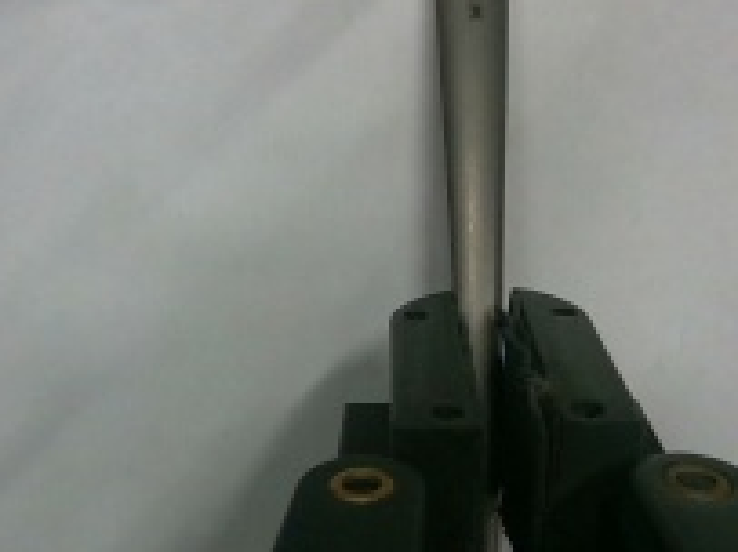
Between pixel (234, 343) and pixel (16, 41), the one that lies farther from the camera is pixel (16, 41).
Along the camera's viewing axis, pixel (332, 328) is 11.9 centimeters out.
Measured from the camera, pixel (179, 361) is 11.9 centimeters away.
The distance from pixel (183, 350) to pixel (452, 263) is 4.3 centimeters.
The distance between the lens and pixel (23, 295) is 12.5 centimeters.
